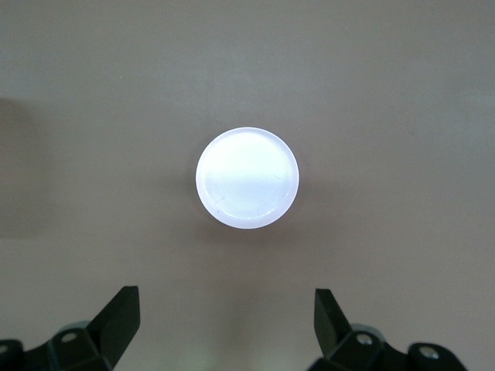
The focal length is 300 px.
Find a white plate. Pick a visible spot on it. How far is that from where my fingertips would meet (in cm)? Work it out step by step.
Where the fingertips would meet: pixel (229, 295), depth ≈ 16.4 cm
White plate: pixel (246, 171), depth ≈ 54.4 cm
Ahead = object depth − fingertip depth = 54.4 − 16.4 = 38.0 cm
Right of the fingertips ≈ 0.5 cm
Down from the fingertips ≈ -8.7 cm
Distance = √(ahead² + right² + down²) = √(38.0² + 0.5² + (-8.7)²) = 39.0 cm
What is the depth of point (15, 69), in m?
0.510
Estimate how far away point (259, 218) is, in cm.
55.7
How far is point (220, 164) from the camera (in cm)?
54.0
